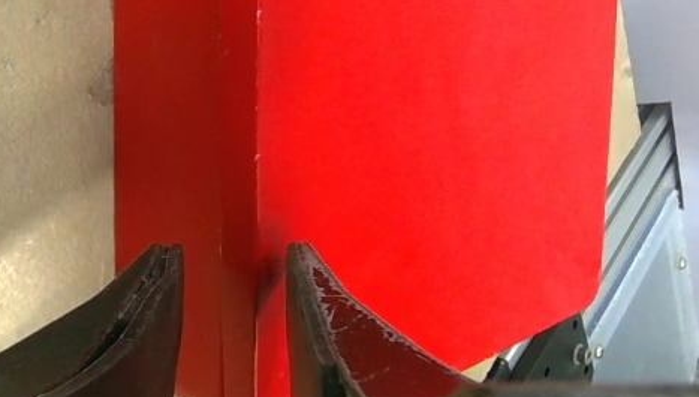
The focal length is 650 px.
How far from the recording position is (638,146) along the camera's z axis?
20.06 inches

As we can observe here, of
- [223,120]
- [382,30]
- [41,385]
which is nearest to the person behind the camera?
[41,385]

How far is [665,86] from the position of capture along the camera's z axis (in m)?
0.52

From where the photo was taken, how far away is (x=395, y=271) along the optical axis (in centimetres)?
18.4

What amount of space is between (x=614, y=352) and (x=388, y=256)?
370 mm

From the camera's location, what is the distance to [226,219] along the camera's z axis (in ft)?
0.49

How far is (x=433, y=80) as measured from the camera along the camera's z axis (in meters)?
0.19

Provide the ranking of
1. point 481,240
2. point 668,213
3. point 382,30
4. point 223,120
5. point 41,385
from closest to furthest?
point 41,385 → point 223,120 → point 382,30 → point 481,240 → point 668,213

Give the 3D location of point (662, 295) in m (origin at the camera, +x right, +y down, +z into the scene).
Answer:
(0.249, 0.077, 0.559)

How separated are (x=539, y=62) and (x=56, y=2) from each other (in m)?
0.16

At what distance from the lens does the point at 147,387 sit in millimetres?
94

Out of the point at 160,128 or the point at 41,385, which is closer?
the point at 41,385

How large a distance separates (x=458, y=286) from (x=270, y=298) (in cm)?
7.7

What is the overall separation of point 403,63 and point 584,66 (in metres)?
0.11

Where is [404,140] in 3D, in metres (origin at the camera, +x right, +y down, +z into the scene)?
(0.015, -0.016, 0.180)

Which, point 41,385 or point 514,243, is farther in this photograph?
point 514,243

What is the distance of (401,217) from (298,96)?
2.02 inches

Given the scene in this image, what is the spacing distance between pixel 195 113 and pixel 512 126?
0.374 feet

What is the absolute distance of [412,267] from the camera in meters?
0.19

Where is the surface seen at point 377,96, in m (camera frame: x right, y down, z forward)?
(0.007, -0.027, 0.169)

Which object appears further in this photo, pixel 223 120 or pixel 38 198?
pixel 38 198

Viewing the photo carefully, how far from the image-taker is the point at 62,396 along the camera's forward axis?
2.33 inches

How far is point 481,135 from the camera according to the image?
0.684 ft
